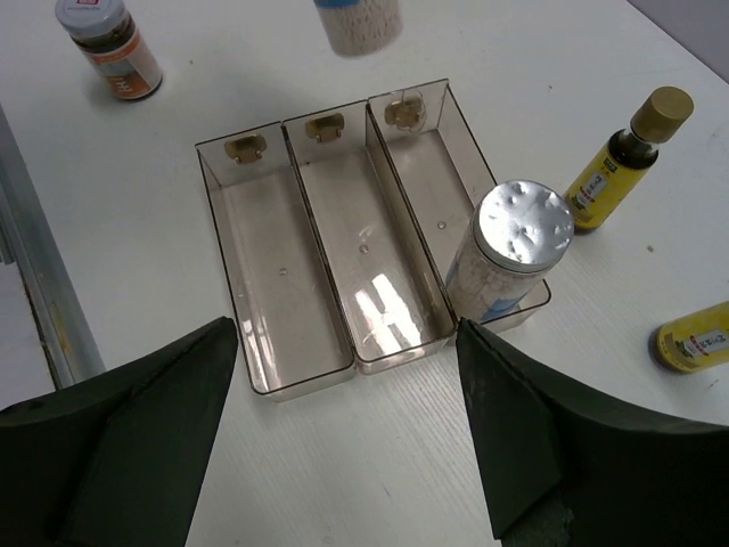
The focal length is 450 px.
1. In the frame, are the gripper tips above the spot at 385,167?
no
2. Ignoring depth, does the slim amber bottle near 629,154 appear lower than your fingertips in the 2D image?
no
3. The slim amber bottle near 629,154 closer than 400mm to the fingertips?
yes
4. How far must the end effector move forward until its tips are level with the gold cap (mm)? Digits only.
190
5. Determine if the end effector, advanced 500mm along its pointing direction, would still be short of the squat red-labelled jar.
no
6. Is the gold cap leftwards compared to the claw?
no
